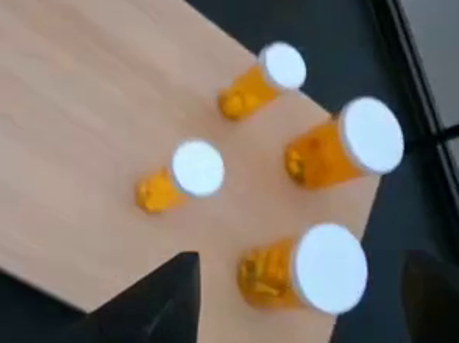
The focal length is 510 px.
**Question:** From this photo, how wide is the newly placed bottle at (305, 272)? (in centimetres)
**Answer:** About 3.5cm across.

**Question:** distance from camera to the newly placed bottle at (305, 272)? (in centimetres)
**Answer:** Its depth is about 24.4cm.

